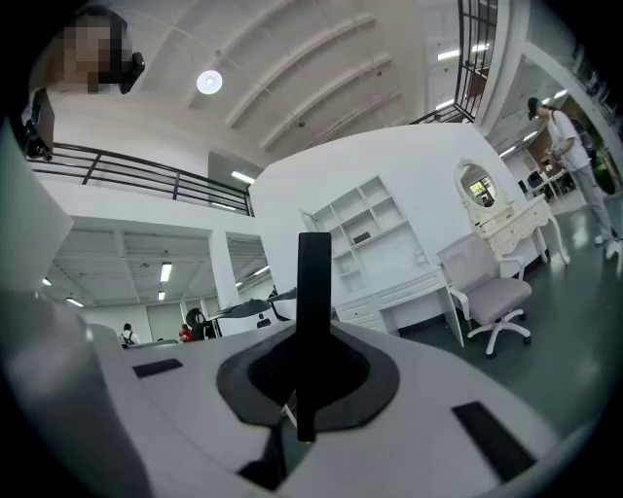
- Locate a shelf with one point.
- (360, 229)
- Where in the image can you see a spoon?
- spoon not found
- How long would a straight line from the spot at pixel (335, 115) to the spot at pixel (192, 160) be? Report lengths in feet.
- around 15.8 ft
